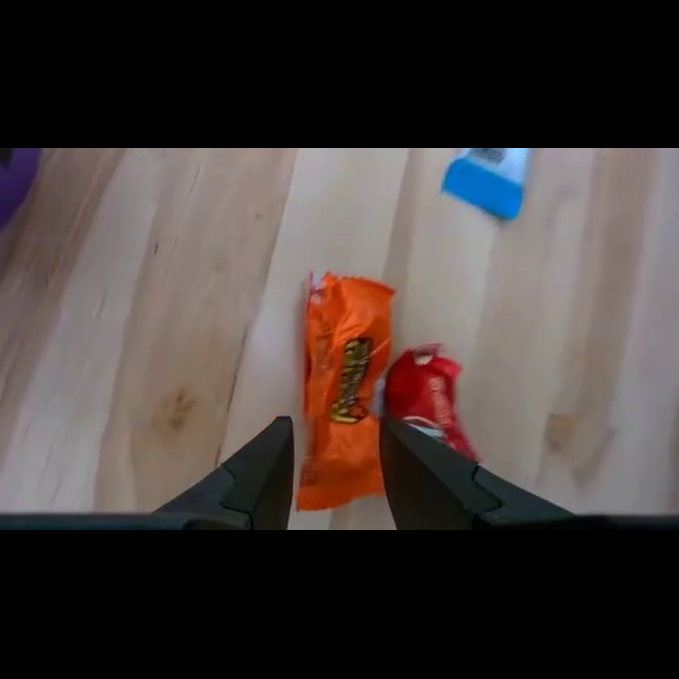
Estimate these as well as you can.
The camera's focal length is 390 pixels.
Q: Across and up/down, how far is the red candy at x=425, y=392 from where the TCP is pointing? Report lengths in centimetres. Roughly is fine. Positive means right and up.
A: [3, 0]
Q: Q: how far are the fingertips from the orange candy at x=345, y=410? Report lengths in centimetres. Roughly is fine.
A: 2
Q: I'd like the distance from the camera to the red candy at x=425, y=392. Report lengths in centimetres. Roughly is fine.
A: 13
